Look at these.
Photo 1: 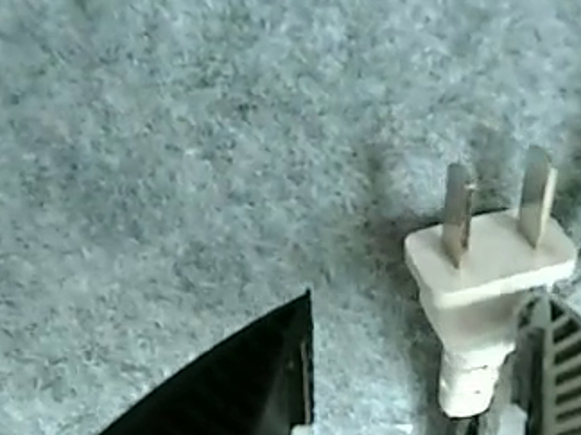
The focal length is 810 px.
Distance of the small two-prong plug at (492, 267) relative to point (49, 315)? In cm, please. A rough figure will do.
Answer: 8 cm
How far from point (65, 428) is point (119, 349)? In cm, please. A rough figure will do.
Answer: 3 cm
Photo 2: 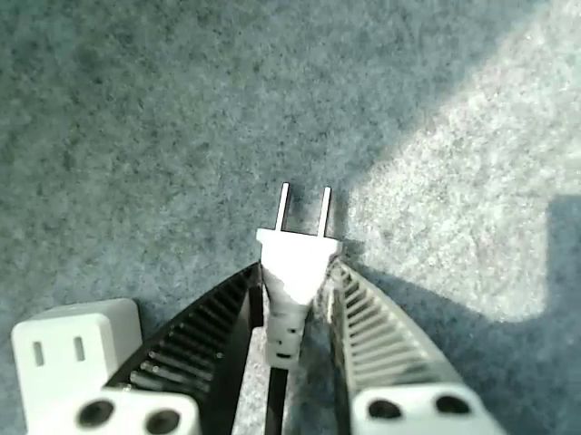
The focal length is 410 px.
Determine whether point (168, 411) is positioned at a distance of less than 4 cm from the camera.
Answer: no
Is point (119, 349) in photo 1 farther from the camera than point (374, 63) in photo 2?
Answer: yes
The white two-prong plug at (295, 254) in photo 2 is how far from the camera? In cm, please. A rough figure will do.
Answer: 12 cm
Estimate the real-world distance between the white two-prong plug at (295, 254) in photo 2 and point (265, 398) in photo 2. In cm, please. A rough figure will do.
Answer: 5 cm
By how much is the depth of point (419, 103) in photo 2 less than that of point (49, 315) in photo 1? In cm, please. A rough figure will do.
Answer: 3 cm
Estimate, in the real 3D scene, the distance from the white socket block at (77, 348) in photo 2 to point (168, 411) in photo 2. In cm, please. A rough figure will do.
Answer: 6 cm
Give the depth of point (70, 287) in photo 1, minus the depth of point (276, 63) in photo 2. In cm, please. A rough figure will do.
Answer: 2 cm
